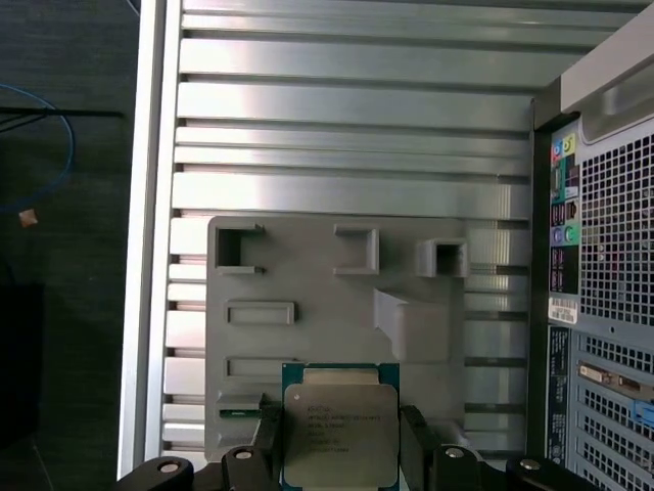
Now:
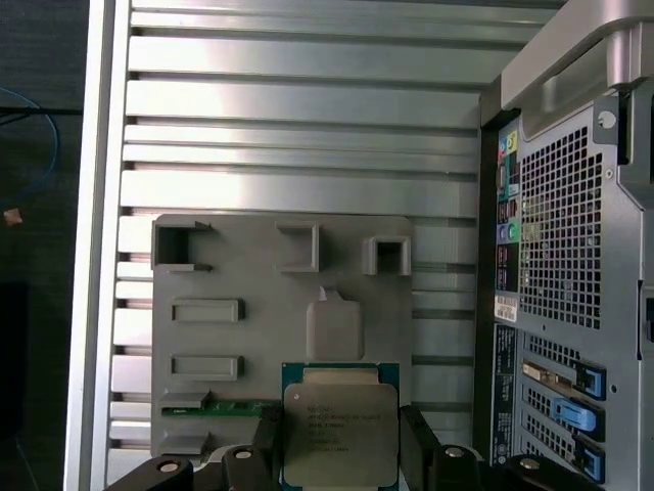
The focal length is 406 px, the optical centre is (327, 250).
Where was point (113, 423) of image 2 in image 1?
[166, 426]
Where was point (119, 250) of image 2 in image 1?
[170, 251]
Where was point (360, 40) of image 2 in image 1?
[410, 42]
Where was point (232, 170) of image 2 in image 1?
[283, 172]
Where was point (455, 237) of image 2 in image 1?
[505, 239]
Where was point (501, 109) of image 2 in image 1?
[560, 113]
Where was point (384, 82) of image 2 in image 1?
[435, 84]
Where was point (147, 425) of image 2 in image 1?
[200, 427]
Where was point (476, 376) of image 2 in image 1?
[530, 378]
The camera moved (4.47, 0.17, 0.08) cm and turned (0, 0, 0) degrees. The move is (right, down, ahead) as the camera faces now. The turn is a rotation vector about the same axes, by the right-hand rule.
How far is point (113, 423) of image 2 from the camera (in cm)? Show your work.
In image 1: (166, 426)
Lens distortion: small
With the camera's turn undone = (166, 426) rotated by (0, 0, 0) degrees = (166, 426)
Shift in x = 166 − 113 = 53 px
Pixels from centre = 166 − 327 = -161 px
Depth = (focal length × move right − pixels from centre × move ahead) ÷ shift = (406 × 4.47 − (-161) × 0.08) ÷ 53 = (1814.82 − (-12.88)) ÷ 53 = 1827.7 ÷ 53 = 34.5 cm
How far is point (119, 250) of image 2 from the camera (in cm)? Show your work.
In image 1: (170, 251)
Lens distortion: small
With the camera's turn undone = (170, 251) rotated by (0, 0, 0) degrees = (170, 251)
Shift in x = 170 − 119 = 51 px
Pixels from centre = 170 − 327 = -157 px
Depth = (focal length × move right − pixels from centre × move ahead) ÷ shift = (406 × 4.47 − (-157) × 0.08) ÷ 51 = (1814.82 − (-12.56)) ÷ 51 = 1827.38 ÷ 51 = 35.8 cm
